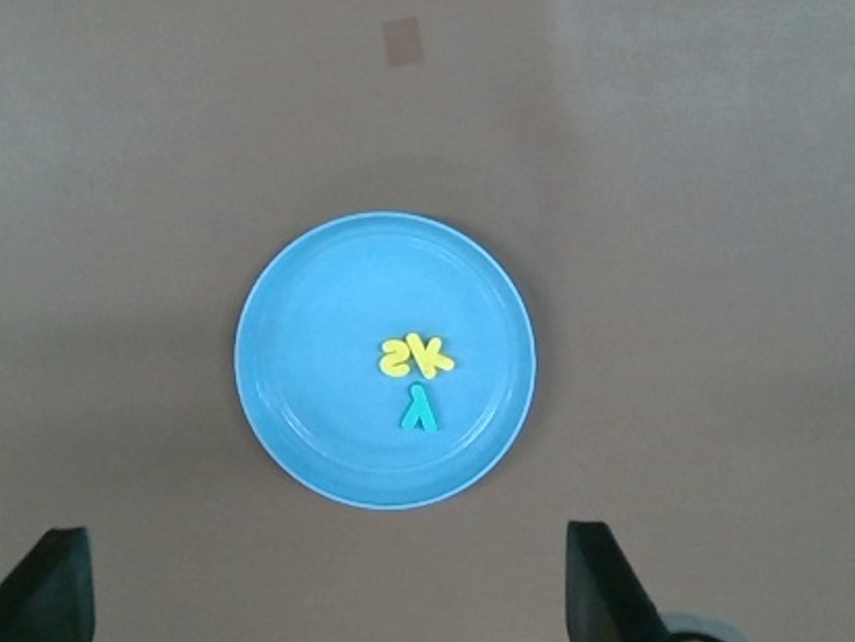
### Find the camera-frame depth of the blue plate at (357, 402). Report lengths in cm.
about 54.8 centimeters

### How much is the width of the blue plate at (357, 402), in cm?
about 19.7 centimeters

